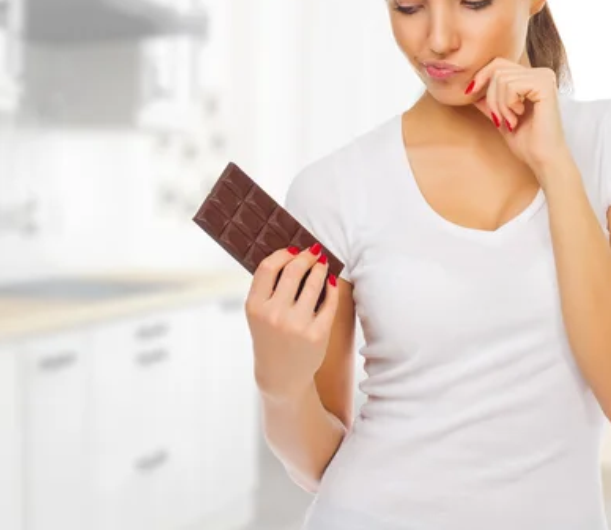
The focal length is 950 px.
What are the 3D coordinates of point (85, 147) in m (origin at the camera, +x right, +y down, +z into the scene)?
(-0.80, -0.43, 3.46)

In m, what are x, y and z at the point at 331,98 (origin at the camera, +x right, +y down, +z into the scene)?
(0.13, -0.82, 4.64)

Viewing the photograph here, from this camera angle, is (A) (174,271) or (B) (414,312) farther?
(A) (174,271)

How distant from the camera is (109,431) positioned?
2541 millimetres

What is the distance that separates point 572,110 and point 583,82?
3.39 metres

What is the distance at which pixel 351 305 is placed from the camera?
0.80 metres

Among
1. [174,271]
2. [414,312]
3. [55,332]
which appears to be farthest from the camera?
[174,271]

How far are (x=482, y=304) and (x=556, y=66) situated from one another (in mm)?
293

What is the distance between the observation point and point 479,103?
0.75m

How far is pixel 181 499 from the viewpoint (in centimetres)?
289

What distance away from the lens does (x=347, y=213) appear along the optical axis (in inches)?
30.2

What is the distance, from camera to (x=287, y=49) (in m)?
4.65

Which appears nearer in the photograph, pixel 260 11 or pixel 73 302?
pixel 73 302

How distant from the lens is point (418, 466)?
73 cm

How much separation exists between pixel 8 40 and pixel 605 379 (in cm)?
229

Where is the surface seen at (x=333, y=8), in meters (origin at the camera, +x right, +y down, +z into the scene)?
(0.13, -1.25, 4.59)

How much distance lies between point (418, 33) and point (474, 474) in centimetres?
34

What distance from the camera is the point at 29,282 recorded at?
3.18 m

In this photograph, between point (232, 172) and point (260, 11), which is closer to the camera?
point (232, 172)

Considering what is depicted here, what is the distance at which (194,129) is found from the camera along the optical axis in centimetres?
384

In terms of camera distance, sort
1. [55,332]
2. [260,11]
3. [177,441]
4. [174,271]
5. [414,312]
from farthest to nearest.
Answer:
[260,11] → [174,271] → [177,441] → [55,332] → [414,312]

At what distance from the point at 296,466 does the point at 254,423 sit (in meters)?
2.56

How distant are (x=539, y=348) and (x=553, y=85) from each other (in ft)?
0.64
